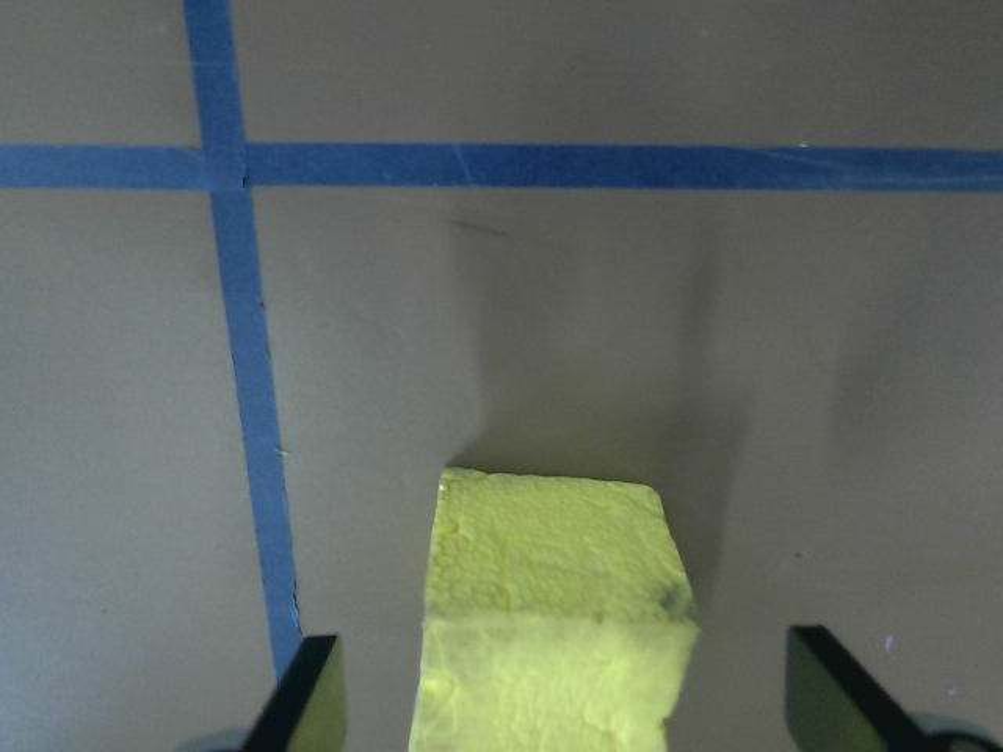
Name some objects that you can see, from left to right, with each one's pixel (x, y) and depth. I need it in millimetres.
- blue tape: [21, 166]; 170 mm
- blue tape: [212, 49]; 160 mm
- blue tape: [268, 163]; 169 mm
- yellow foam block: [560, 611]; 148 mm

